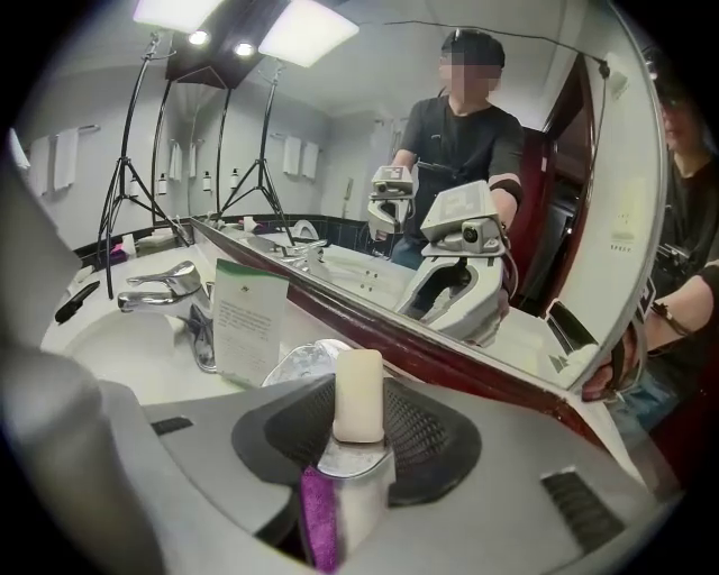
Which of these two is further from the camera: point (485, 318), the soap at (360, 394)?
Point (485, 318).
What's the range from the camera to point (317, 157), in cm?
It's roughly 153.5 cm from the lens.
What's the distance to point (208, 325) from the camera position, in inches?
Around 9.5 in.
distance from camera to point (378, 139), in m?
1.447 m from the camera.
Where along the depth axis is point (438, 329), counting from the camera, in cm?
Estimated at 13.5 cm.
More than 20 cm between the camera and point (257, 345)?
Nope
